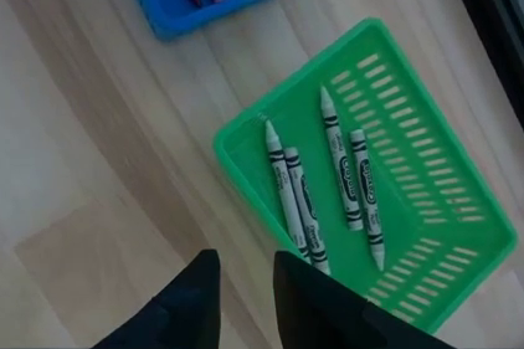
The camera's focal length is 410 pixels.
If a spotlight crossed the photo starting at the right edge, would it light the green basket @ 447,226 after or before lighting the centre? before
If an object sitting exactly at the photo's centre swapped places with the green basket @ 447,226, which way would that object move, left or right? right
